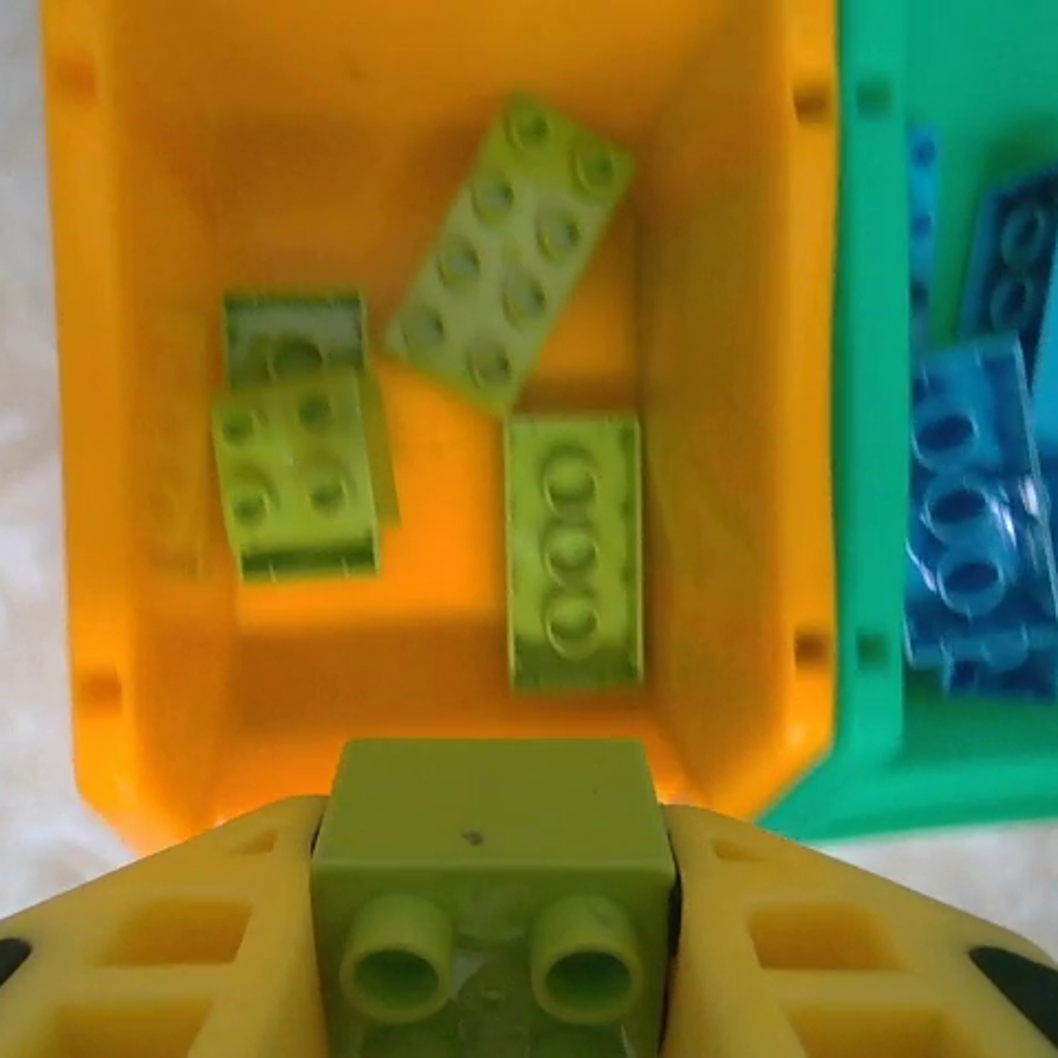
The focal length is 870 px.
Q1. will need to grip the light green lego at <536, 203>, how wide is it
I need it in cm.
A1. 3.1

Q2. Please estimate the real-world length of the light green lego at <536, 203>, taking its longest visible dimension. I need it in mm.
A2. 62

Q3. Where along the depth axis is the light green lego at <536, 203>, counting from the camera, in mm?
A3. 187

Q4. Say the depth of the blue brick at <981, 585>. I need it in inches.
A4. 7.2

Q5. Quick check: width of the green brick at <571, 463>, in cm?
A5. 3.1

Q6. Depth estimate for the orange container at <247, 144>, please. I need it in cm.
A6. 19.5

